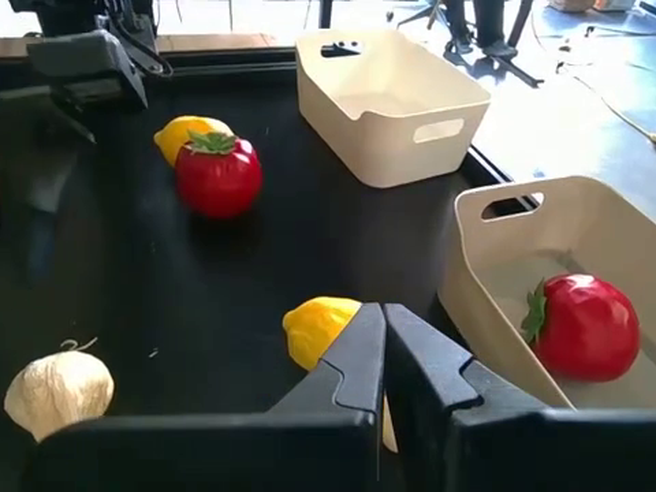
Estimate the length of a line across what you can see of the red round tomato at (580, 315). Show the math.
Real size: about 6.5 cm
Edge pixels: (580, 275), (580, 381)
Apparent size = 381 - 275 = 106 px
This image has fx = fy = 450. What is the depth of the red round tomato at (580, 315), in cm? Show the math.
Distance from the camera = focal length * real size / apparent size = 450 * 6.5 / 106 = 27.6 cm
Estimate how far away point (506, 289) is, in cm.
34.4
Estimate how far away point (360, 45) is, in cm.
52.5
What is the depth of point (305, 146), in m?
0.47
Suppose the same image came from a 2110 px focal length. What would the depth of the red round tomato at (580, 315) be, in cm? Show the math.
Distance from the camera = focal length * real size / apparent size = 2110 * 6.5 / 106 = 129.4 cm
